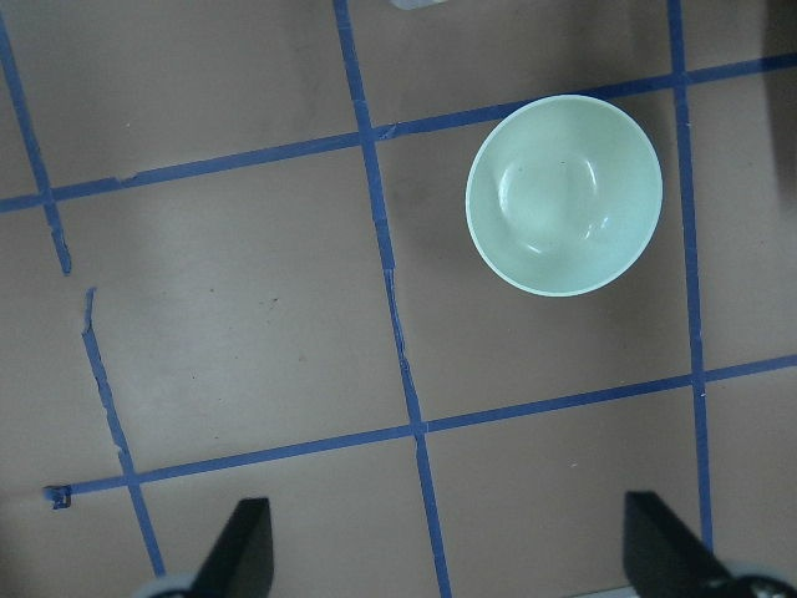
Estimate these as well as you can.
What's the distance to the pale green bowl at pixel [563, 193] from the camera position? 44.6 cm
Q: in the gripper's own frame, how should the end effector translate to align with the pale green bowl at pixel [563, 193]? 11.2 cm right / 10.6 cm up
